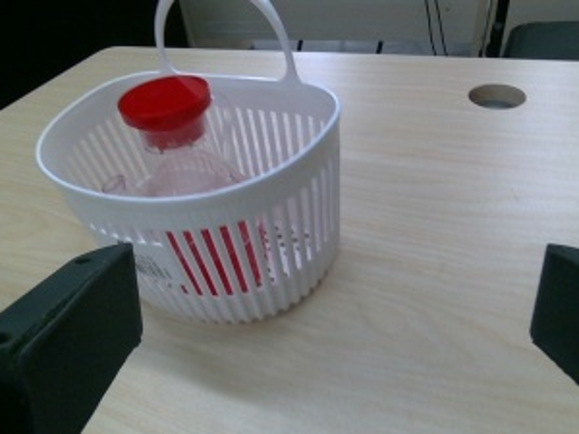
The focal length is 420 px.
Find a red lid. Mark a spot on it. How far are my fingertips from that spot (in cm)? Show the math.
Where the fingertips would meet: pixel (329, 263), depth ≈ 11.2 cm
Red lid: pixel (165, 103), depth ≈ 18.5 cm
Forward = object depth - fingertip depth = 18.5 - 11.2 = 7.3 cm
Right of the fingertips ≈ -6.7 cm
Down from the fingertips ≈ -6.6 cm
Distance = √(forward² + right² + down²) = √(7.3² + (-6.7)² + (-6.6)²) = 11.9 cm
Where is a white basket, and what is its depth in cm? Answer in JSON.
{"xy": [213, 280], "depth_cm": 20.5}
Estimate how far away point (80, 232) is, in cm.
31.9
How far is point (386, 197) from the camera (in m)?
0.304
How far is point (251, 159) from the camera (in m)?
0.276
